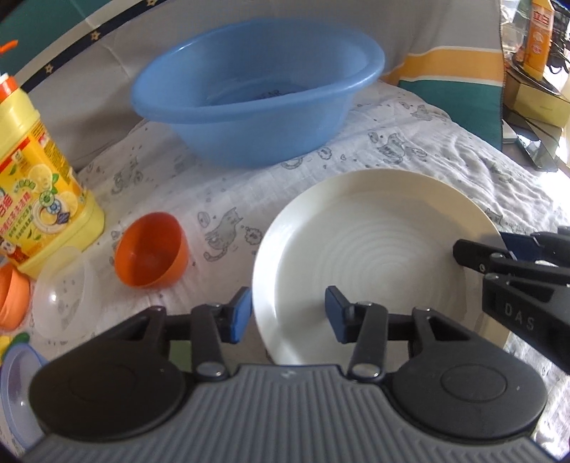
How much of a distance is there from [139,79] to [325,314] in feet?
0.974

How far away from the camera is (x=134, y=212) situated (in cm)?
25.0

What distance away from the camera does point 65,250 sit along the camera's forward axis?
0.644 feet

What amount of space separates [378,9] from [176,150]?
40.7cm

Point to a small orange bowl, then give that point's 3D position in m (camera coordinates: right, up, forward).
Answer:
(151, 255), at (-0.116, -0.023, 0.206)

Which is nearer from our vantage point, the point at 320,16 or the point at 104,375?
the point at 104,375

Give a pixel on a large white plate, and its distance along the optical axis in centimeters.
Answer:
[374,249], 17.8 centimeters

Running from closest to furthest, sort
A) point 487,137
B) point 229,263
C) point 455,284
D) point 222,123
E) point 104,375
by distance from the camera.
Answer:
point 104,375 < point 455,284 < point 222,123 < point 229,263 < point 487,137

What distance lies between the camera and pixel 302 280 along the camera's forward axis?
17.0 centimetres

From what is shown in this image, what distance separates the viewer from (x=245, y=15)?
0.292 metres

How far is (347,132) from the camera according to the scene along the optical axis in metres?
0.279

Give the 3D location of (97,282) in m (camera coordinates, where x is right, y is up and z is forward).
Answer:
(-0.174, -0.050, 0.194)

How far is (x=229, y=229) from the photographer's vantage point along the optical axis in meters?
0.223

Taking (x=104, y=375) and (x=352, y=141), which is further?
(x=352, y=141)

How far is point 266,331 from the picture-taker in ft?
0.476

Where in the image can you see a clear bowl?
[61,296]

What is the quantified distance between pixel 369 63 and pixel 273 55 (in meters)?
0.188

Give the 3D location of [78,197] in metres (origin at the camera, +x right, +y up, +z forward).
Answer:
(-0.222, 0.033, 0.216)

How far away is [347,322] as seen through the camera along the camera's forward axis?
102 mm

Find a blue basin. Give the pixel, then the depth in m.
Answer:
(257, 89), 0.352 m

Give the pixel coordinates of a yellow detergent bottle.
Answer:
(32, 199)

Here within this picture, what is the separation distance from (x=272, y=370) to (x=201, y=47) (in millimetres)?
387
